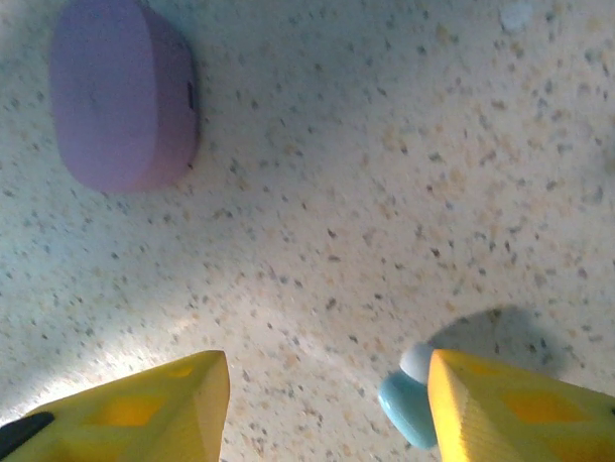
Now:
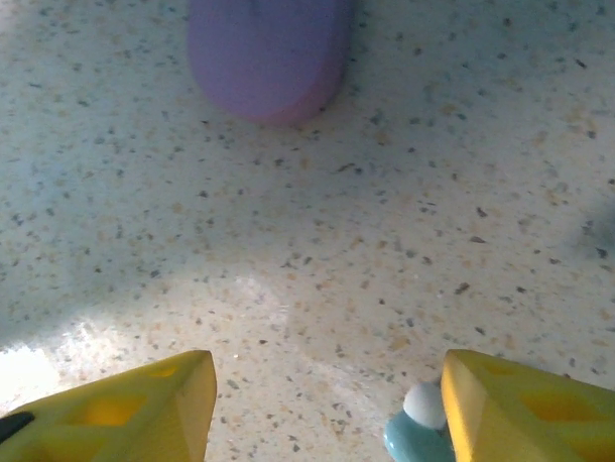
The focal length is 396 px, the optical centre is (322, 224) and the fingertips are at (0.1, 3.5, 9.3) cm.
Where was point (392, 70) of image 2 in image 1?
[238, 123]
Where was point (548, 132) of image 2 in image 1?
[370, 154]
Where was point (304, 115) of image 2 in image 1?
[172, 175]
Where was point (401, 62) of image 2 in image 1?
[243, 115]
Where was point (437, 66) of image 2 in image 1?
[271, 114]
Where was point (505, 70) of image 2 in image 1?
[324, 107]
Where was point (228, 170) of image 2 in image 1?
[129, 232]
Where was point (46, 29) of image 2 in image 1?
out of view
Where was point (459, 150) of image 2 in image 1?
[303, 183]
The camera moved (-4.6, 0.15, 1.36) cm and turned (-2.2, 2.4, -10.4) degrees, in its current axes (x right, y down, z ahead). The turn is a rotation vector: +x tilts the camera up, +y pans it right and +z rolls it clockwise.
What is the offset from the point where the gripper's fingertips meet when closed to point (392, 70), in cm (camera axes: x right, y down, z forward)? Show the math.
Same point in image 1: (238, 123)
Lens distortion: small
With the camera's turn undone = (238, 123) rotated by (2.2, -2.4, 10.4) degrees = (241, 90)
Parallax in x = 241 - 392 = -151 px
Pixels from centre = 241 - 322 = -81 px
Depth = (focal length * move right - pixels from centre * move ahead) / parallax = (396 * (-4.6) - (-81) * 1.36) / (-151) = (-1821.6 - (-110.16)) / (-151) = -1711.44 / (-151) = 11.3 cm
Right of the camera = (x - centre x) * depth / focal length = (392 - 322) * 11.3 / 396 = 2.0 cm
Down from the camera = (y - centre y) * depth / focal length = (70 - 224) * 11.3 / 396 = -4.4 cm
Offset = (right, down, depth) - fingertips = (2.0, -4.4, 11.3) - (0.1, 3.5, 9.3) = (1.9, -7.9, 2.0) cm
Would the fingertips close on that exact spot? no
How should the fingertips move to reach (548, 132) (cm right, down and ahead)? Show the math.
Same point in image 1: (370, 154)
Lens distortion: small
With the camera's turn undone = (370, 154) rotated by (2.2, -2.4, 10.4) degrees = (367, 147)
Parallax in x = 367 - 548 = -181 px
Pixels from centre = 367 - 322 = 45 px
Depth = (focal length * move right - pixels from centre * move ahead) / parallax = (396 * (-4.6) - 45 * 1.36) / (-181) = (-1821.6 - 61.2) / (-181) = -1882.8 / (-181) = 10.4 cm
Right of the camera = (x - centre x) * depth / focal length = (548 - 322) * 10.4 / 396 = 5.9 cm
Down from the camera = (y - centre y) * depth / focal length = (132 - 224) * 10.4 / 396 = -2.4 cm
Offset = (right, down, depth) - fingertips = (5.9, -2.4, 10.4) - (0.1, 3.5, 9.3) = (5.8, -5.9, 1.1) cm
Would the fingertips close on that exact spot? no
